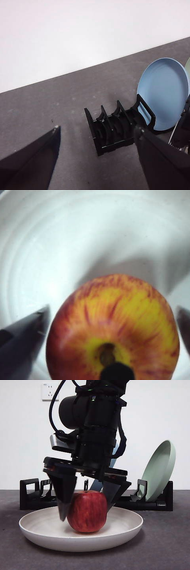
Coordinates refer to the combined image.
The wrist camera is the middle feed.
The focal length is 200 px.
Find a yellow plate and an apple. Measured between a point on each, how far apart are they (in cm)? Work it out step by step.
Yellow plate: at (101, 225), depth: about 13.6 cm
Apple: at (113, 329), depth: about 8.4 cm
Gap across the image: about 5.7 cm
Depth gap = 13.6 - 8.4 = 5.2 cm
Distance = sqrt(gap across the image^2 + depth gap^2) = sqrt(5.7^2 + 5.2^2) = 7.7 cm
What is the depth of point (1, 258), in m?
0.14
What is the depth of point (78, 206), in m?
0.13
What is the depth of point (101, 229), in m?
0.14
